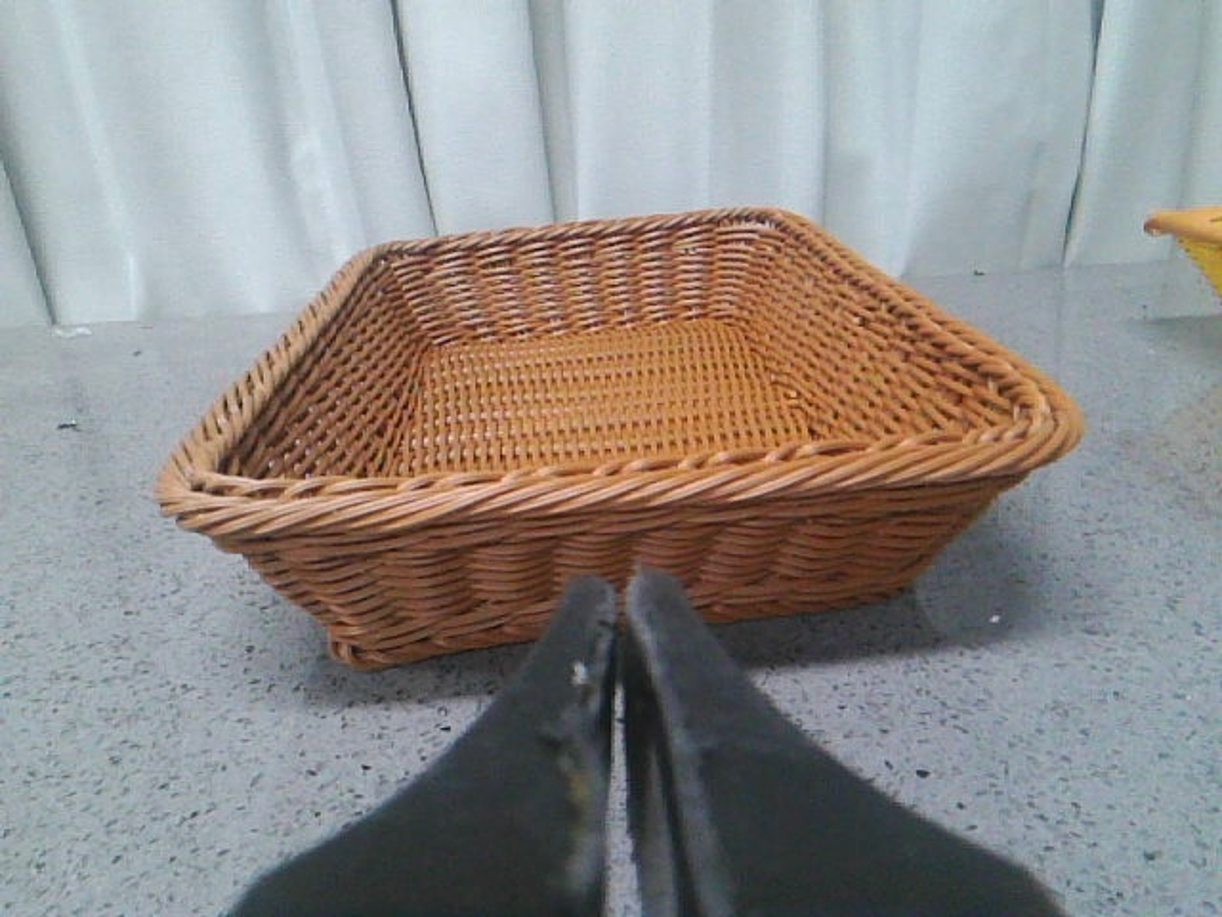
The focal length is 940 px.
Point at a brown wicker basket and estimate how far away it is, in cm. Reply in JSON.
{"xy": [701, 396], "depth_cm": 41.6}
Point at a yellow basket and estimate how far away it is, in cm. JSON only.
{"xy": [1177, 220], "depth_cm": 46.2}
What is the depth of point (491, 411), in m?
0.417
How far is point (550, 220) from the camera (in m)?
0.641
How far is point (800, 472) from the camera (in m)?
0.224
